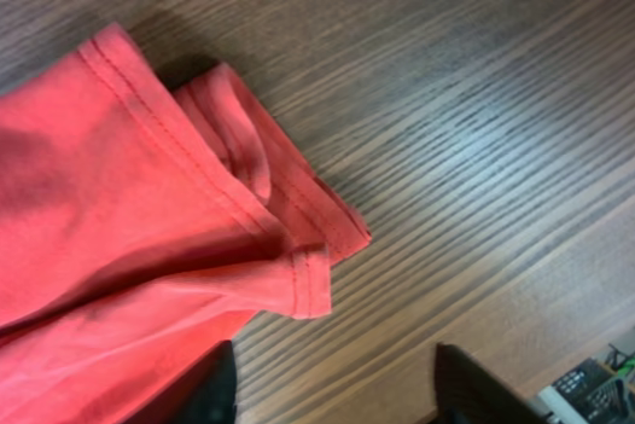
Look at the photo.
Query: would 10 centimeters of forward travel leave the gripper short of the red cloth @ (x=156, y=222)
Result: no
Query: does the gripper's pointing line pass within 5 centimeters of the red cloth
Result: no
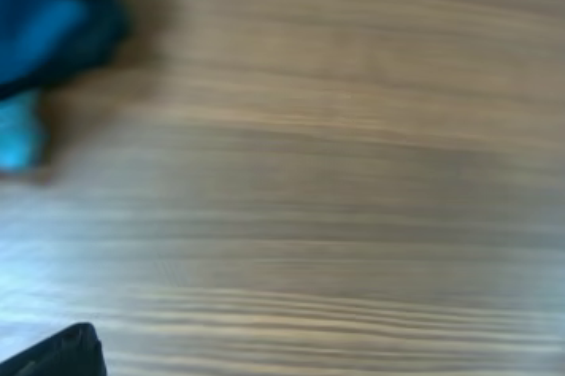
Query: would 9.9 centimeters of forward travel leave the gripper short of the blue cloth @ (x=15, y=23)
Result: yes
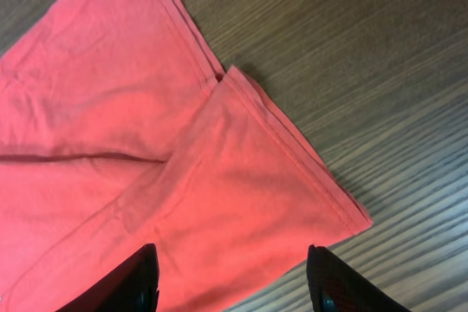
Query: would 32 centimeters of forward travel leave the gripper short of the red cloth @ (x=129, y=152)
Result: no
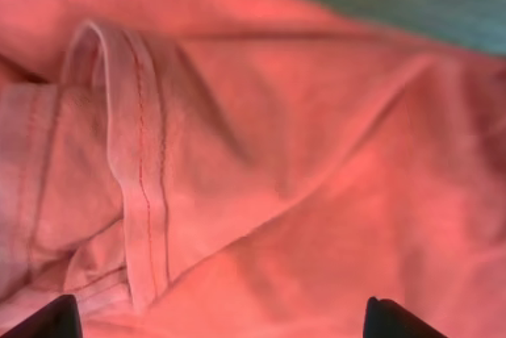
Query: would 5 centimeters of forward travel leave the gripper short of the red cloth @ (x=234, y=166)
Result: yes
